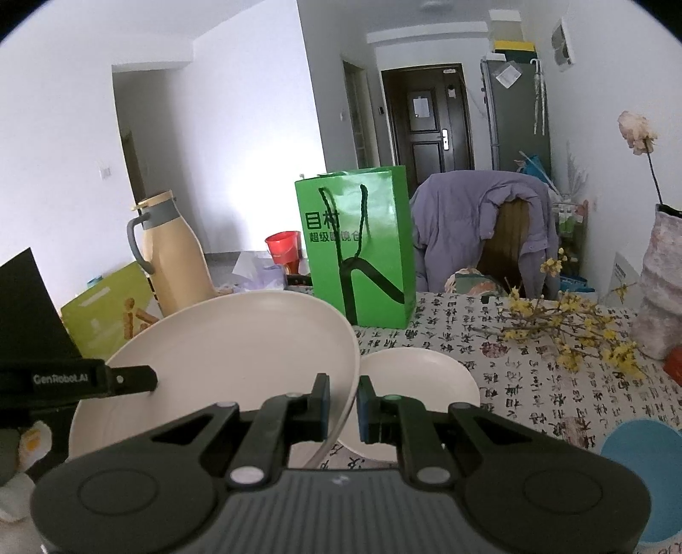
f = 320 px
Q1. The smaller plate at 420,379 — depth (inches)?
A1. 17.9

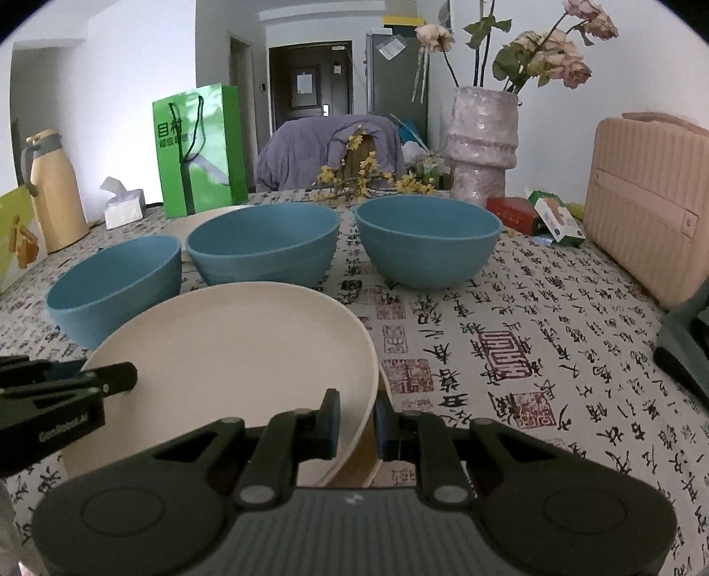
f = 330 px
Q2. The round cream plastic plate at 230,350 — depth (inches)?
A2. 8.7

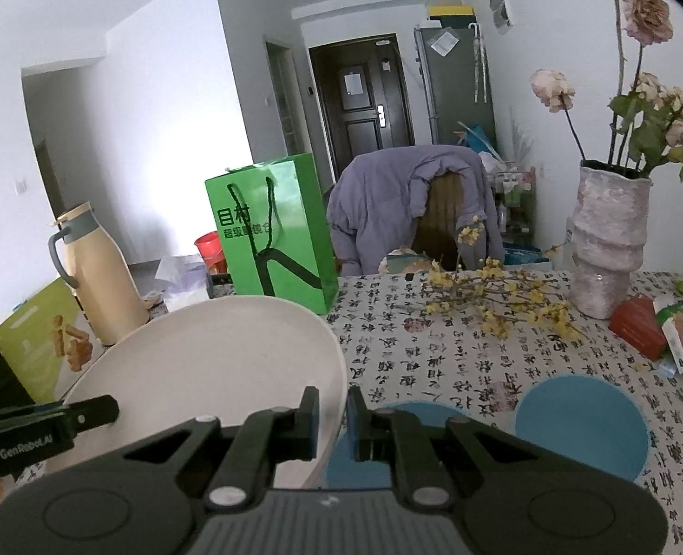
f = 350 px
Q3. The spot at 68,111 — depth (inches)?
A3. 108.3

